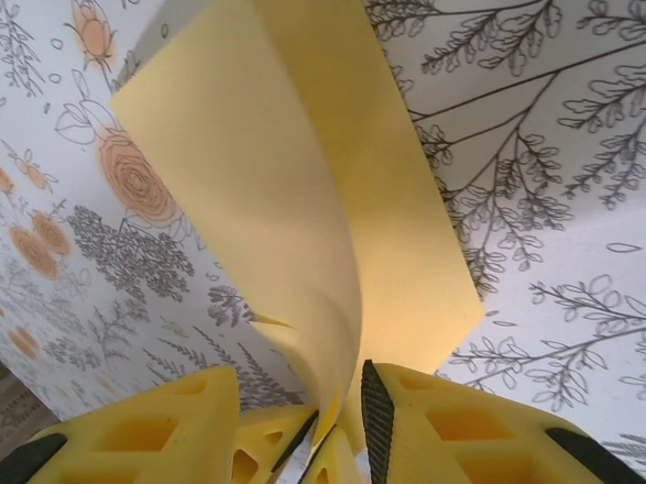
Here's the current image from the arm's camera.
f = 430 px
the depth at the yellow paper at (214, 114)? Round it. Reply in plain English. The yellow paper at (214, 114) sits about 12cm away.
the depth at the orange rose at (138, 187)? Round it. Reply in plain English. The orange rose at (138, 187) sits about 17cm away.
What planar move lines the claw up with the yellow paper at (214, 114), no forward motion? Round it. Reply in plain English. Roughly 2cm left and 5cm up.
